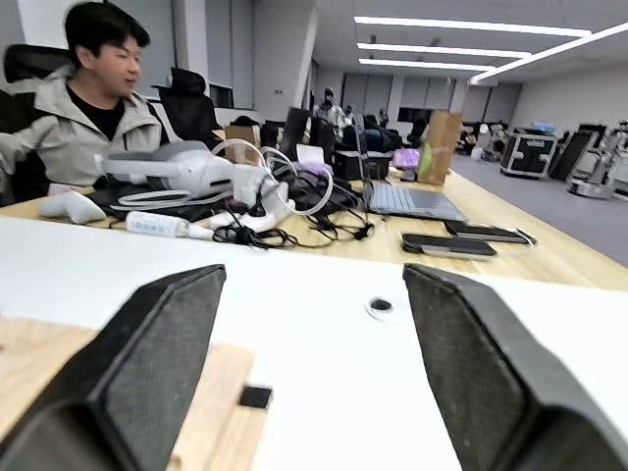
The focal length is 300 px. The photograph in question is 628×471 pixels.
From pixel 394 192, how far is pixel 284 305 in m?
0.67

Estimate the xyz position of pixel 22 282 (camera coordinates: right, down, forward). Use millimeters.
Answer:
(-341, 34, 346)

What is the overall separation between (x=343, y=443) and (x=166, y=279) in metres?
0.18

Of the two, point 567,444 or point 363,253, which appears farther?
point 363,253

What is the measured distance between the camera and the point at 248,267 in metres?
0.42

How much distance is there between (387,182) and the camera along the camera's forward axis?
3.837 ft

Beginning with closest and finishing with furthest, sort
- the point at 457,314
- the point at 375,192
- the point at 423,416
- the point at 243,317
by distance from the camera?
1. the point at 457,314
2. the point at 423,416
3. the point at 243,317
4. the point at 375,192

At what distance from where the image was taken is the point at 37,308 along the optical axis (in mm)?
306

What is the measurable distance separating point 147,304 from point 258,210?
1.687 ft

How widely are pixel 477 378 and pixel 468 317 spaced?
0.040ft

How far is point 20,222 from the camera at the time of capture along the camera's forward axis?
0.51 m

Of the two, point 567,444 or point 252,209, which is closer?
point 567,444

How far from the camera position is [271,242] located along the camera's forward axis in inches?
19.63

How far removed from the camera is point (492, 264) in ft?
1.65

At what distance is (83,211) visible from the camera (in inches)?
20.81

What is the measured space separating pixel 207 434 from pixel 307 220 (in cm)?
50.6

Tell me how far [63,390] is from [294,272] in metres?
0.37

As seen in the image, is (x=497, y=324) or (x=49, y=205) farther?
(x=49, y=205)

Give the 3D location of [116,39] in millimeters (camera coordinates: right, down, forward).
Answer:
(-529, -573, 796)

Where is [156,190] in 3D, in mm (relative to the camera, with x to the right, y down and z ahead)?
(-332, -131, 632)

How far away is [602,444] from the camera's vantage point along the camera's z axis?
1.65 inches

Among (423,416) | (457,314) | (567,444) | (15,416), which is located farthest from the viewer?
(423,416)

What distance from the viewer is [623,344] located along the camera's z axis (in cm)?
31.6
